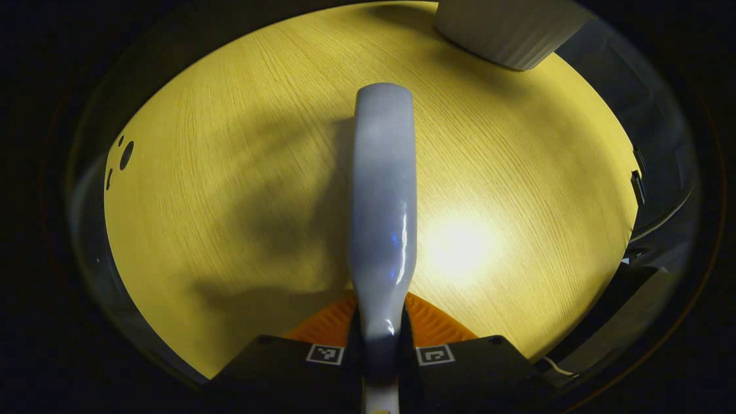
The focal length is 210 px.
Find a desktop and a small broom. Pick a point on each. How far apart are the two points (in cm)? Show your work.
Desktop: pixel (226, 156), depth ≈ 11.7 cm
Small broom: pixel (382, 202), depth ≈ 9.7 cm
Difference in the image plane ≈ 11.7 cm
Depth difference = 11.7 − 9.7 = 2.0 cm
Straight-line distance = √(difference in the image plane² + depth difference²) = √(11.7² + 2.0²) = 11.9 cm
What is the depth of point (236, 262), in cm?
10.5
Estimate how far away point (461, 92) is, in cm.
15.7
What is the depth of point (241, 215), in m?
0.112
